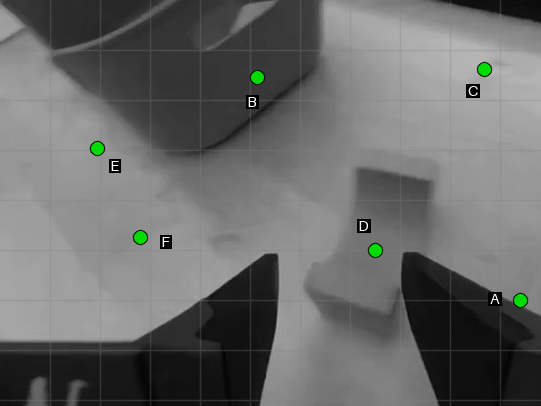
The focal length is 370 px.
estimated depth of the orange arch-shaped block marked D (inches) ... 5.2
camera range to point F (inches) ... 7.3
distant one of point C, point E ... point E
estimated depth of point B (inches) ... 7.2
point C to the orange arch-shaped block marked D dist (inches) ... 4.7
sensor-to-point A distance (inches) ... 4.6
